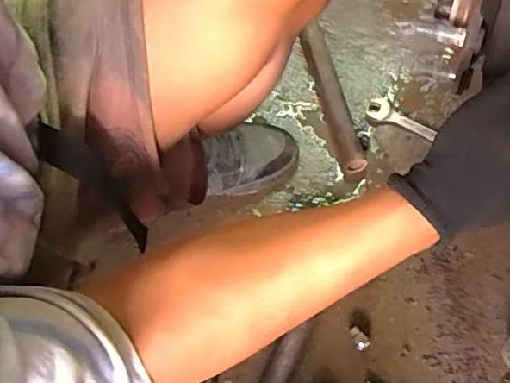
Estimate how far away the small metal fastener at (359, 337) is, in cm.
64.8
